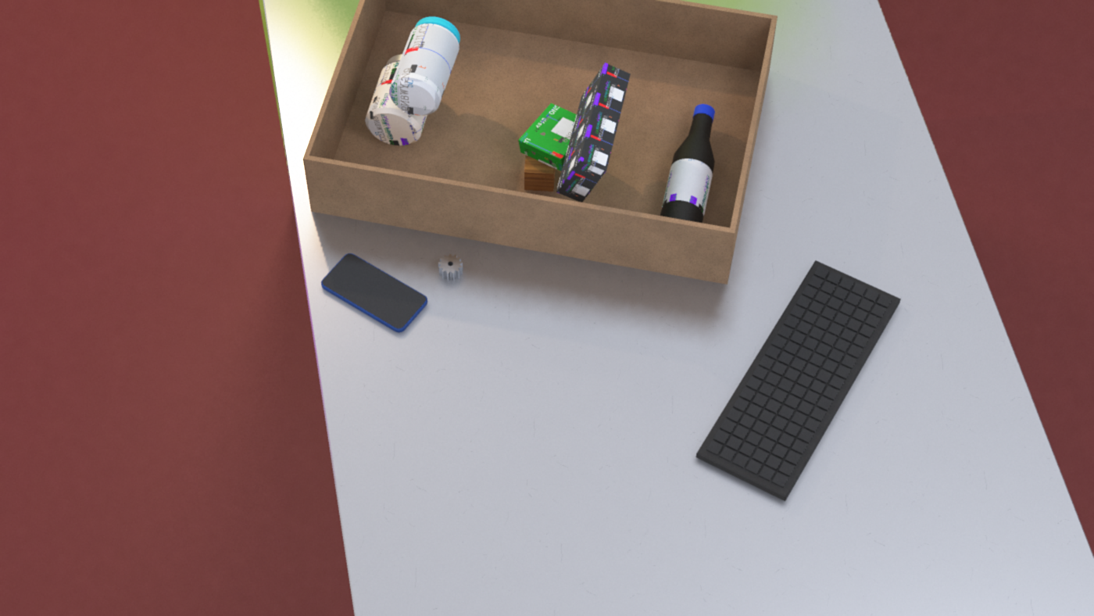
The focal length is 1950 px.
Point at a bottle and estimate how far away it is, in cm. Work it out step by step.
Pixel: (691, 170)
Endpoints: (673, 157), (713, 166)
Span in pixels = sqrt((713 - 673)^2 + (166 - 157)^2) = 41 px
Physical span: about 5.8 cm
Distance = focal length * physical span / span in pixels = 1950 * 5.8 / 41 = 275.9 cm
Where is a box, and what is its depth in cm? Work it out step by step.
Pixel: (593, 133)
Endpoints: (576, 200), (611, 65)
Span in pixels = sqrt((611 - 576)^2 + (200 - 65)^2) = 139 px
Physical span: about 19.6 cm
Distance = focal length * physical span / span in pixels = 1950 * 19.6 / 139 = 275.0 cm
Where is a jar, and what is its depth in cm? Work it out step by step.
Pixel: (425, 66)
Endpoints: (408, 113), (443, 18)
Span in pixels = sqrt((443 - 408)^2 + (113 - 18)^2) = 101 px
Physical span: about 15.1 cm
Distance = focal length * physical span / span in pixels = 1950 * 15.1 / 101 = 291.5 cm
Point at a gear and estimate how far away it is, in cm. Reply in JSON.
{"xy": [450, 267], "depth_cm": 269.2}
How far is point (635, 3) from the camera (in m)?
2.85
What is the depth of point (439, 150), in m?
2.83
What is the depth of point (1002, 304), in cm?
366.0
